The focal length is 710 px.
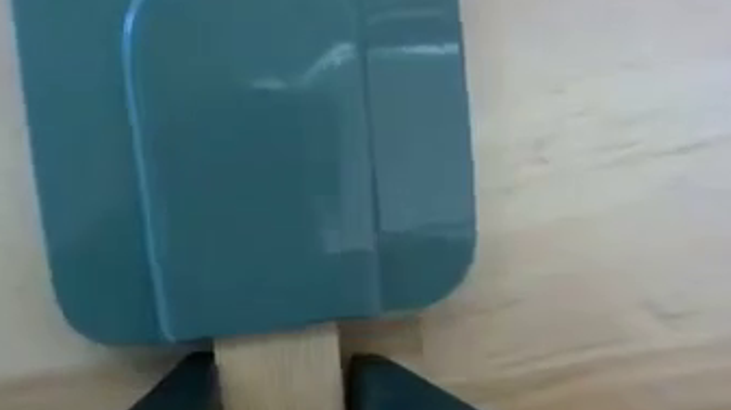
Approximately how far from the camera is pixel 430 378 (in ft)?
0.324

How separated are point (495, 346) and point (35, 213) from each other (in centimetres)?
6.4

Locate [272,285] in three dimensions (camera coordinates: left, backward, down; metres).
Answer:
(0.012, -0.087, 0.010)

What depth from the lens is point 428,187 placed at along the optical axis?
3.62 inches

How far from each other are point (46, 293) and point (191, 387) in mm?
23

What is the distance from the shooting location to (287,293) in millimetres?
87

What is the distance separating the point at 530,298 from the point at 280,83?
4.5cm

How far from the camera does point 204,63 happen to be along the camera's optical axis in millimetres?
84

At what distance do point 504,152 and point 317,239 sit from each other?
0.029 meters

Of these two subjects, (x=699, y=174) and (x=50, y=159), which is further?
(x=699, y=174)

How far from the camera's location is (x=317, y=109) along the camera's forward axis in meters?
0.087

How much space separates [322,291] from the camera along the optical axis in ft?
0.290

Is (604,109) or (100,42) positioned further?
(604,109)

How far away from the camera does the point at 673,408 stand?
0.350 feet

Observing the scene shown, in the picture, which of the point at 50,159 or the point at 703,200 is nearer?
the point at 50,159

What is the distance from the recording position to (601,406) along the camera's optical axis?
104 mm

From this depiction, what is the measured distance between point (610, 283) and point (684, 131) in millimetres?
23

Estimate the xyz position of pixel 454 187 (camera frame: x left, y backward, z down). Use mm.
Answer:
(-11, -93, -2)

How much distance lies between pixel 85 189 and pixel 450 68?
47mm

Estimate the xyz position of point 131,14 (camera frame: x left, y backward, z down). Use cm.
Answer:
(2.8, -8.3, -2.3)

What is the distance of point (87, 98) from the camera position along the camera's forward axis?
0.082m
